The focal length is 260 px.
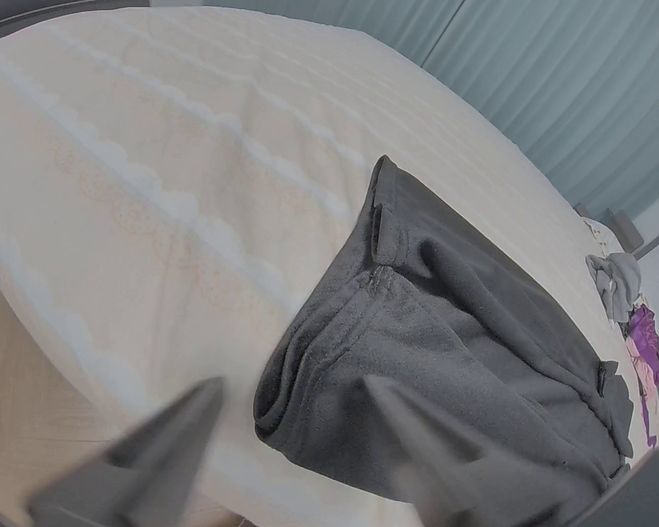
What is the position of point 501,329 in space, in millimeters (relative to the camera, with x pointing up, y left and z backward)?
(-50, -129, -179)

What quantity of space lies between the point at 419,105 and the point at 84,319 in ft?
1.895

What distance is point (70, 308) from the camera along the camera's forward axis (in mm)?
73

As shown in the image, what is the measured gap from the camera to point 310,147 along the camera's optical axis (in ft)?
0.655

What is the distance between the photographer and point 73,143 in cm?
10.0

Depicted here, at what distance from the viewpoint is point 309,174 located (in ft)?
0.590

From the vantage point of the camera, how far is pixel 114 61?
0.488 ft

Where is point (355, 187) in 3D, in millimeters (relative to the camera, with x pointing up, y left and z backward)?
(58, -20, -199)

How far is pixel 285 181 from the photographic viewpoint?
164mm

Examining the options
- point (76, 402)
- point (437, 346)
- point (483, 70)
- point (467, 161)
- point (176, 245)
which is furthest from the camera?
point (483, 70)

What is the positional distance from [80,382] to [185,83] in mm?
228

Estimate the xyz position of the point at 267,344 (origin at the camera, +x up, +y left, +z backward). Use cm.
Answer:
(-3.5, 2.6, -10.7)

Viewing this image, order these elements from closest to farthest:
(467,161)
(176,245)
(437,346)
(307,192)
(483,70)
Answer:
(176,245) < (437,346) < (307,192) < (467,161) < (483,70)

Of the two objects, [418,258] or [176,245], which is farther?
[418,258]

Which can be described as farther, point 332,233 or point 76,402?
point 332,233

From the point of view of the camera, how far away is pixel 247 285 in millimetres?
116

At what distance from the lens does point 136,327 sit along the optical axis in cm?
8.3

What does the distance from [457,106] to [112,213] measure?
93.6cm

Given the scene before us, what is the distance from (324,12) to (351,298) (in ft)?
5.998

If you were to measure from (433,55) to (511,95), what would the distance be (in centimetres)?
48.1

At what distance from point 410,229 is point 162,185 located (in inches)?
6.52

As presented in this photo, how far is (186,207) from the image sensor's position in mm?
119

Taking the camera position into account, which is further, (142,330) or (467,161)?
(467,161)
